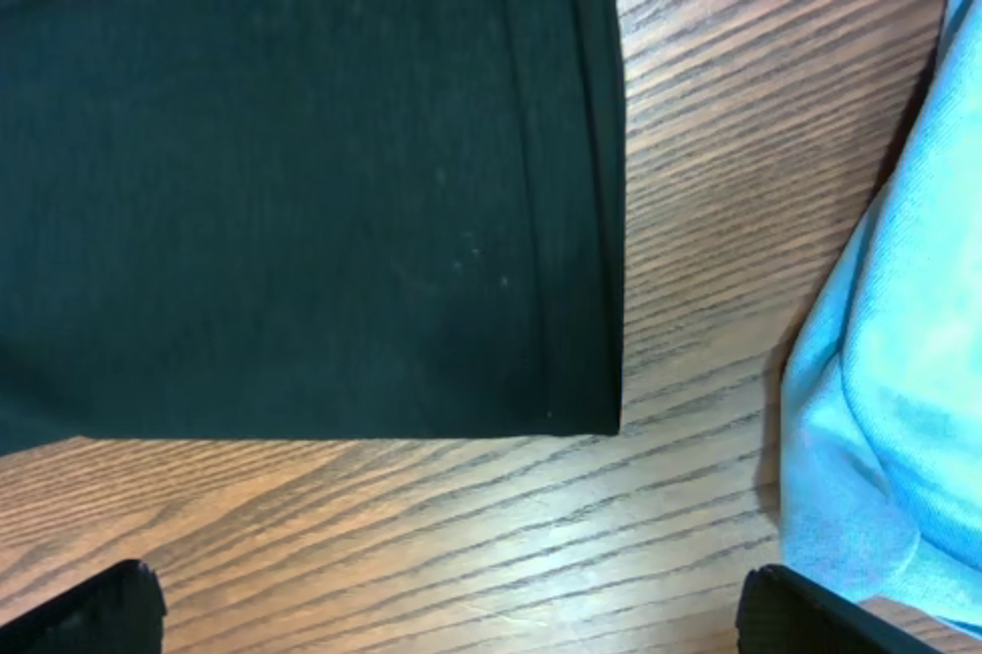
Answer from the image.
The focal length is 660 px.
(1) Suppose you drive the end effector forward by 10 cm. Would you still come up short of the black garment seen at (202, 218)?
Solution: Yes
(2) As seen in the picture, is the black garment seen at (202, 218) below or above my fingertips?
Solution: Above
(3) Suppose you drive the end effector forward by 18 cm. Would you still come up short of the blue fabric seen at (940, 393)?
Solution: No
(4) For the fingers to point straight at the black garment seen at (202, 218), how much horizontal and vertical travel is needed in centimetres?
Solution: 8.0 cm left, 2.5 cm up
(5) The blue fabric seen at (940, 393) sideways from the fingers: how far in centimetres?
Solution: 12.8 cm right
